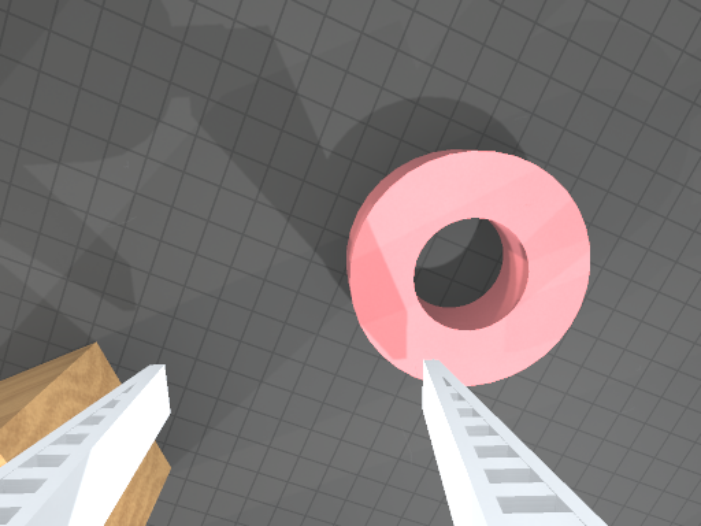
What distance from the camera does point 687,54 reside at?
0.139 metres

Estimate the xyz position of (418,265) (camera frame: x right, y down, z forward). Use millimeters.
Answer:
(21, 1, 149)

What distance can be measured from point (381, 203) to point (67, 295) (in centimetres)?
9.9

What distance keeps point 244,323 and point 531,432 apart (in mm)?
106

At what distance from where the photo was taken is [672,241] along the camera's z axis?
15.3cm

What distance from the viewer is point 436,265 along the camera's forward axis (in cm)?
15.0

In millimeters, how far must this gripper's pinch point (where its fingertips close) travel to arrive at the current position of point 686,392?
138

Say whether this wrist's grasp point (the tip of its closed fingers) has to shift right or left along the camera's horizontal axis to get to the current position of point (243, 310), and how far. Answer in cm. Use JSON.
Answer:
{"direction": "left", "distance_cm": 1.9}

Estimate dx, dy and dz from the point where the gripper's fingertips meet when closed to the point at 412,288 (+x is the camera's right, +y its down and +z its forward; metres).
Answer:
(0.031, -0.025, 0.006)

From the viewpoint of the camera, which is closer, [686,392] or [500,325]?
[500,325]

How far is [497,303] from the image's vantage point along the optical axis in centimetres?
14.3

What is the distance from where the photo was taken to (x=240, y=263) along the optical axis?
146 millimetres

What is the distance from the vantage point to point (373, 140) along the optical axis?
5.48 inches

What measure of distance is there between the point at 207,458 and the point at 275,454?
23 millimetres

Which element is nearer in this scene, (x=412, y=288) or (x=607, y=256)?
(x=412, y=288)

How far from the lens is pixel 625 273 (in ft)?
0.507

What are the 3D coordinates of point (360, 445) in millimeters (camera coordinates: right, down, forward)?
(4, 63, 164)

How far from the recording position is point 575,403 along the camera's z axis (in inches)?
6.51

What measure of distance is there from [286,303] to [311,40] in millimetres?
76

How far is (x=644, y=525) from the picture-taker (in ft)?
0.591

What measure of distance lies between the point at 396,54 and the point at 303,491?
145 millimetres

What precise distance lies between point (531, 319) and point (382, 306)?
43mm

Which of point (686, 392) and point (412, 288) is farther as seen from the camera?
point (686, 392)

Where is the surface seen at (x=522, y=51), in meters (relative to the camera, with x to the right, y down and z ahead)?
(0.049, -0.060, 0.136)
